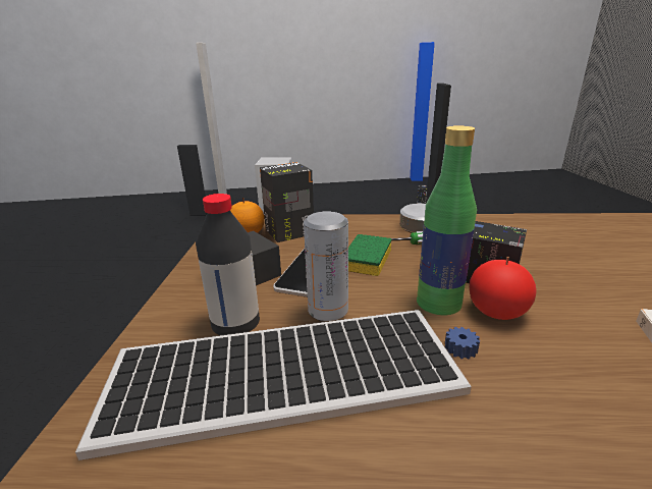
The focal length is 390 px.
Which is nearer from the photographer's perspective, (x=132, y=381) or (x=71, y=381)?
(x=132, y=381)

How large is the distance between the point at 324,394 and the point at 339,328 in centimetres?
10.1

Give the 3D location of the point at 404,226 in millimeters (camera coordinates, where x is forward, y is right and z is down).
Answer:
(739, 151, -34)

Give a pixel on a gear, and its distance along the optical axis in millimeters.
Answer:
(462, 342), 428 millimeters

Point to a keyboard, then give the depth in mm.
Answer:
[268, 381], 383 mm

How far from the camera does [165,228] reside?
2.61 metres

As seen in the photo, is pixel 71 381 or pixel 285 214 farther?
pixel 71 381

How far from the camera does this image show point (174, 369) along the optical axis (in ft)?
1.32

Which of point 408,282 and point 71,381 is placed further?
point 71,381

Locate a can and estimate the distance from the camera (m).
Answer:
(327, 265), 0.453 m

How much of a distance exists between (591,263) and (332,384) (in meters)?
0.49

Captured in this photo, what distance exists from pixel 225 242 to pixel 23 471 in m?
0.26

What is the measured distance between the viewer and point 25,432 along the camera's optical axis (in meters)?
1.18

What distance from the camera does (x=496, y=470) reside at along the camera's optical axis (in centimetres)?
31.3

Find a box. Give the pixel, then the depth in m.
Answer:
(286, 199), 0.685 m

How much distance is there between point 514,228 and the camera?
0.56 metres

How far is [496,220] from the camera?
0.78 metres

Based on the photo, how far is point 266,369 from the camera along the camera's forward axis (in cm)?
39.8

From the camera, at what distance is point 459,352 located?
429 mm

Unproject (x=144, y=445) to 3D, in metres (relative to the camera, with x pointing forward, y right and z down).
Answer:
(0.334, -0.157, 0.174)

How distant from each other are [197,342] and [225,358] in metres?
0.05
